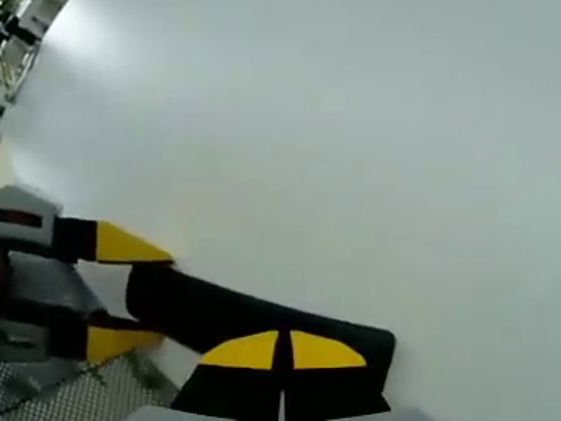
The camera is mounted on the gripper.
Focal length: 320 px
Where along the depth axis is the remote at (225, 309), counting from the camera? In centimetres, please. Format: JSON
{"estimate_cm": 14.6}
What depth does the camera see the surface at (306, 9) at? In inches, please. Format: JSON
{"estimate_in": 7.1}
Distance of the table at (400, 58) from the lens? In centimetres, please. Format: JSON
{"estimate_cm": 14.7}
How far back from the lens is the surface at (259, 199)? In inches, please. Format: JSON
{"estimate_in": 6.5}
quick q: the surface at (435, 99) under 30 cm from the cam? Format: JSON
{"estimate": true}
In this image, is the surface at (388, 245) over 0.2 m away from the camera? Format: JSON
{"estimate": false}
